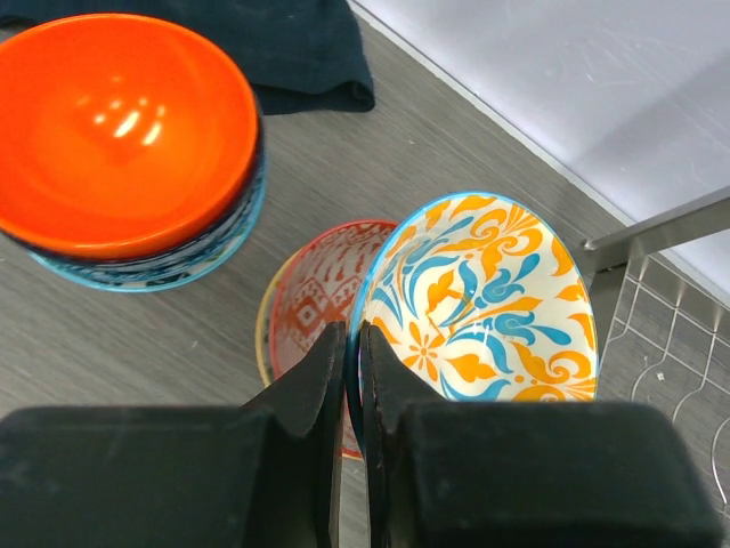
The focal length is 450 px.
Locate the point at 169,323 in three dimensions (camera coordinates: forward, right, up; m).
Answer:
(0.270, -0.115, -0.027)

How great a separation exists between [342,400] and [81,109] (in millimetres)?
174

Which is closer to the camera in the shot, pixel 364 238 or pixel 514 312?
pixel 514 312

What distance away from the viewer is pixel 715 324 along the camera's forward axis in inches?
12.99

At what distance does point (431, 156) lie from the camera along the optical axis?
0.356m

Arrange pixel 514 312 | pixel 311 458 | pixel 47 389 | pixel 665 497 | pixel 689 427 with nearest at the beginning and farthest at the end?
1. pixel 665 497
2. pixel 311 458
3. pixel 514 312
4. pixel 47 389
5. pixel 689 427

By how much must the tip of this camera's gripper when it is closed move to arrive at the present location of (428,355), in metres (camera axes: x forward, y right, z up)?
(0.039, 0.031, -0.014)

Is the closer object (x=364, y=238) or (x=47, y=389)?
(x=364, y=238)

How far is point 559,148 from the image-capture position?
0.404 m

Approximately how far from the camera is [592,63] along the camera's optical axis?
0.332 m

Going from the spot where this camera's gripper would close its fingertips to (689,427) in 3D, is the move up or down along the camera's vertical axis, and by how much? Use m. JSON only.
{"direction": "down", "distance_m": 0.105}

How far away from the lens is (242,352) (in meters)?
0.279

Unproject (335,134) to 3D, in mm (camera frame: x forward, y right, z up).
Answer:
(335, -17, 109)

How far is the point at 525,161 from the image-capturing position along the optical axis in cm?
38.4

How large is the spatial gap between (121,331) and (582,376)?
24.4 cm

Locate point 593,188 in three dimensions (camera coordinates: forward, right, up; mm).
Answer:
(418, 220, 85)

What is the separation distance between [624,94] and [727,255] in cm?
18.8

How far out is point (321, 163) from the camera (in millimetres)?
326

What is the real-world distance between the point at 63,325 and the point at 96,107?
130 mm

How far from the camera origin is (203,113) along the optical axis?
19.3 cm

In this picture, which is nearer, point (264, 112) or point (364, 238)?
point (364, 238)

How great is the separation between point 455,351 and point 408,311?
0.100 ft

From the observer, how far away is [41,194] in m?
0.174

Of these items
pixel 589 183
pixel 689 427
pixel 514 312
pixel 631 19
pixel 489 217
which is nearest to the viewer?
pixel 489 217

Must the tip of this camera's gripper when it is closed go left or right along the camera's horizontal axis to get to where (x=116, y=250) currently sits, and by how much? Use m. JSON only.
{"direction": "left", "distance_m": 0.086}

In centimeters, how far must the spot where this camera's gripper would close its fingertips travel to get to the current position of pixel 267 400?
6.8

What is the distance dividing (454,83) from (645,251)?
211 mm
